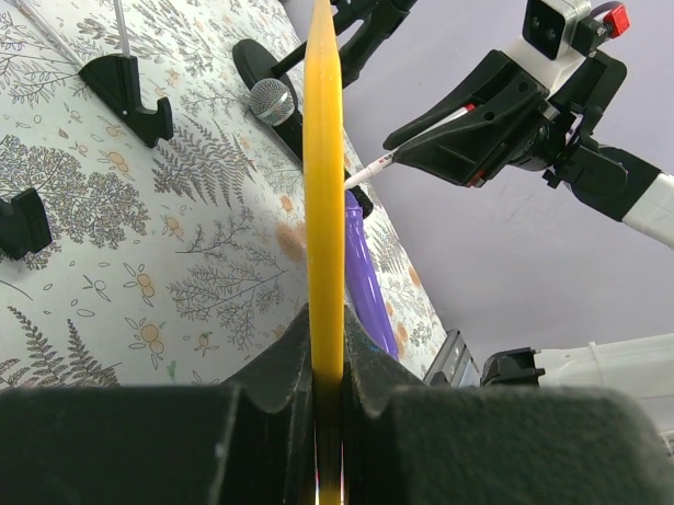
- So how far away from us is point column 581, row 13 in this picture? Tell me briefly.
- Close to 31.1 cm.
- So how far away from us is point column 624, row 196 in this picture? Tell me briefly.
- Close to 40.1 cm.
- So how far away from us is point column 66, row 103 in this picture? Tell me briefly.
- Close to 29.1 cm.
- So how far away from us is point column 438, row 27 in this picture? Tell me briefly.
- Close to 76.7 cm.
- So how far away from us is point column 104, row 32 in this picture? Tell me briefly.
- Close to 35.7 cm.
